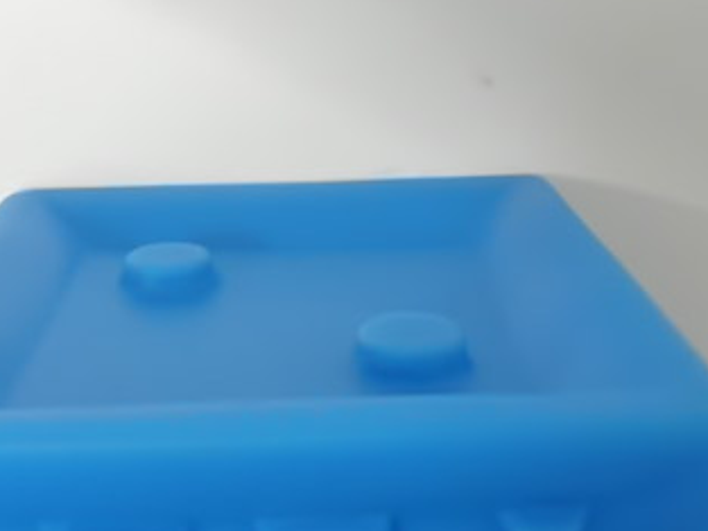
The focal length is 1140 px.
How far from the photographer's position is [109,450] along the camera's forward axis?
65mm

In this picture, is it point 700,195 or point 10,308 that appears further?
point 700,195

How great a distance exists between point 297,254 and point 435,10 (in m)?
0.027

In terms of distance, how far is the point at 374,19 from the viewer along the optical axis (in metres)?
0.108

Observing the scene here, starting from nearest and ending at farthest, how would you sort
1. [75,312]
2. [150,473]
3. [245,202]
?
[150,473] → [75,312] → [245,202]

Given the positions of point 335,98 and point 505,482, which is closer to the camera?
point 505,482

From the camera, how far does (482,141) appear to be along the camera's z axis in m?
0.112

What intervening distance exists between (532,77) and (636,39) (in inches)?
0.40

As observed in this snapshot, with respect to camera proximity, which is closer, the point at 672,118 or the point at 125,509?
the point at 125,509

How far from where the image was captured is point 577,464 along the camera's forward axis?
0.221 feet

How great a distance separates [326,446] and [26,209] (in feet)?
0.173

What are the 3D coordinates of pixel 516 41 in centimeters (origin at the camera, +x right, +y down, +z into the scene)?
(1.5, -2.1, 10.9)

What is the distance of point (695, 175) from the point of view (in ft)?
0.375

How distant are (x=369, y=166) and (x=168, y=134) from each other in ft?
0.066

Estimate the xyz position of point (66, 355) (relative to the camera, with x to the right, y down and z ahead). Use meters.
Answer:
(-0.020, 0.006, 0.080)

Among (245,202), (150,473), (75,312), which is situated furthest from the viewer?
(245,202)

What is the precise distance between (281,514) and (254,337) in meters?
0.019

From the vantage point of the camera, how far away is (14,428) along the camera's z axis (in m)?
0.066

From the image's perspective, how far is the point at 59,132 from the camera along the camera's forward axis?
0.110 meters

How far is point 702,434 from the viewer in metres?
0.068

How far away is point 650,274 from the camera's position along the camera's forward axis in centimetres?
11.7

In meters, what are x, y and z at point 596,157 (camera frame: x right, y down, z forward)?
(0.024, -0.011, 0.113)

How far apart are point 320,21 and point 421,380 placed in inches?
1.75
